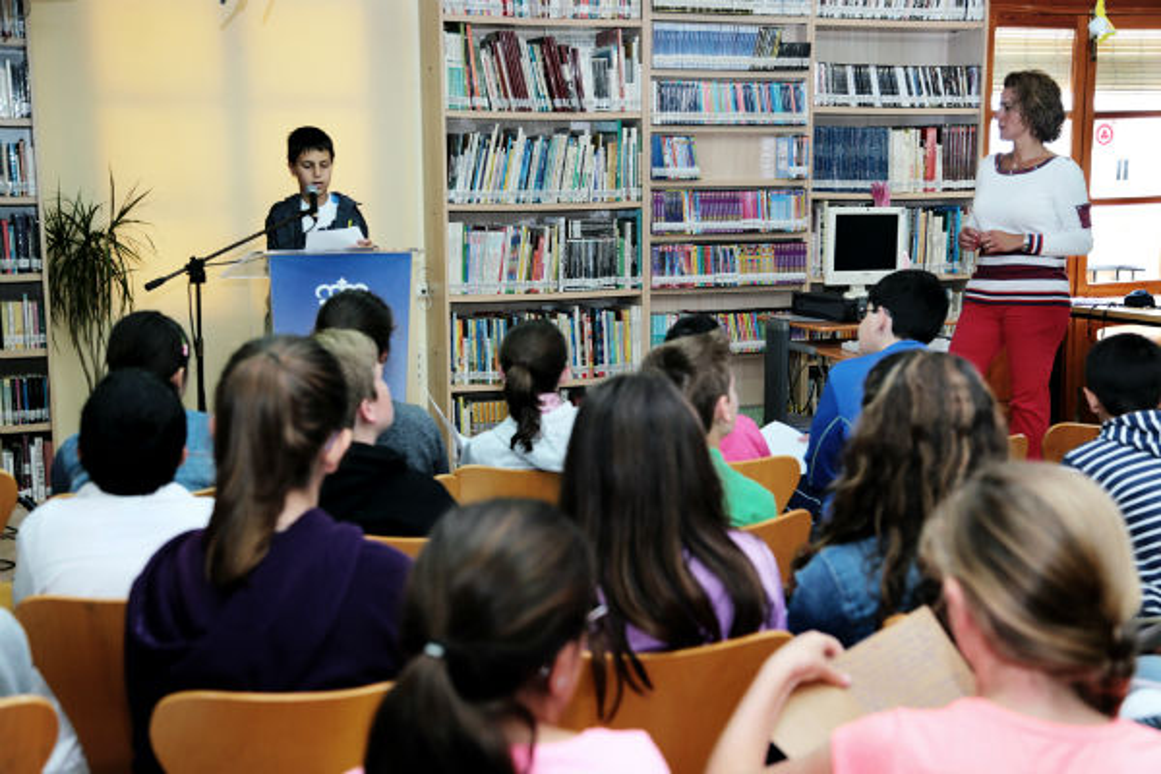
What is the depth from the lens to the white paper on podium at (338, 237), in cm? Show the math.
Opposite edges: (305, 242), (363, 238)
Physical span parallel to the image plane ≈ 21.3 cm
Span in the image = sqrt((363 - 305)^2 + (242 - 238)^2) = 58 px
Focal length ≈ 1130 px
Depth = focal length * physical span / span in the image = 1130 * 21.3 / 58 = 415.0 cm
